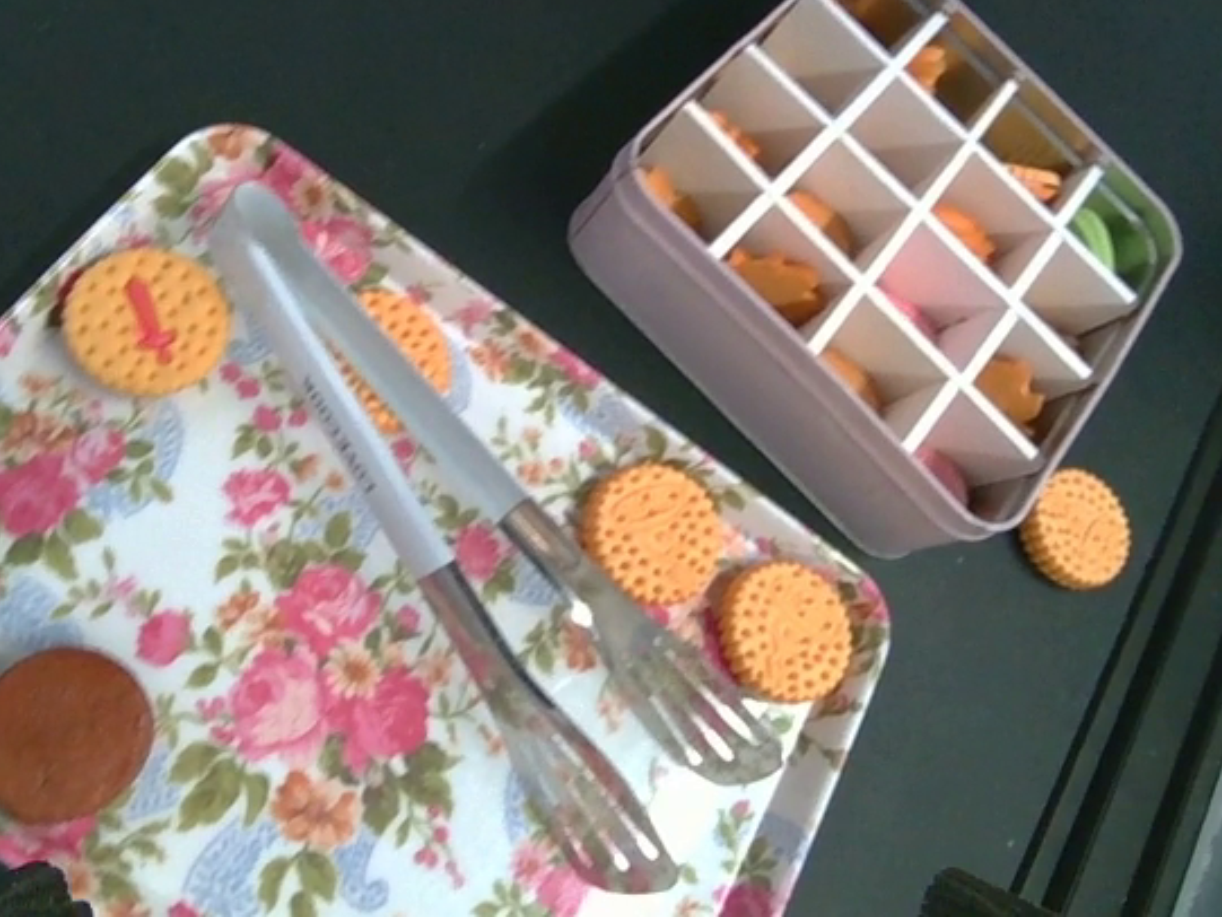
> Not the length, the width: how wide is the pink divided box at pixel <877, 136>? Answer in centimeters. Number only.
18.6
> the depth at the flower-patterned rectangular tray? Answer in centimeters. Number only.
29.5
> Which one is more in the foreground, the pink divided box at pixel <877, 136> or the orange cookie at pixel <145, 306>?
orange cookie
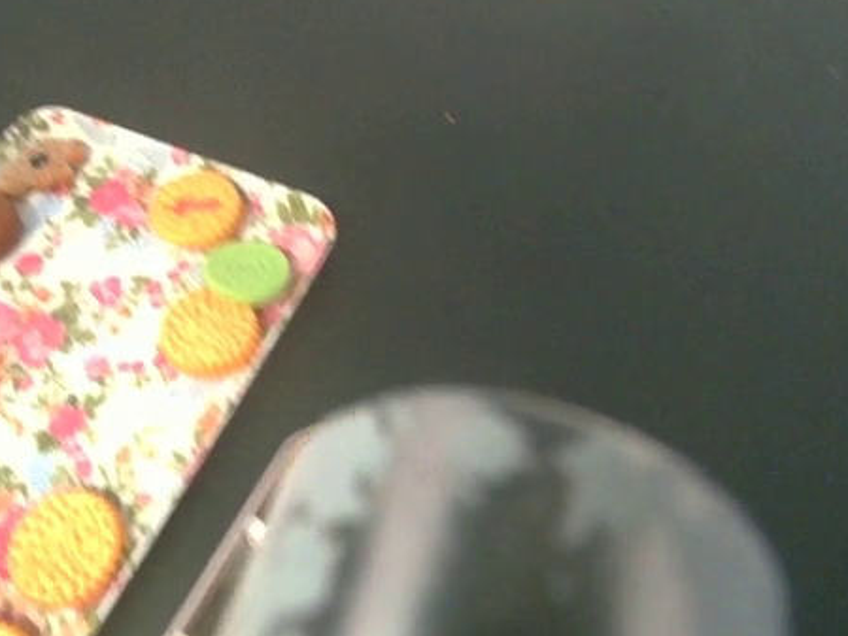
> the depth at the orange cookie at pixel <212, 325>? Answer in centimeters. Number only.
39.6
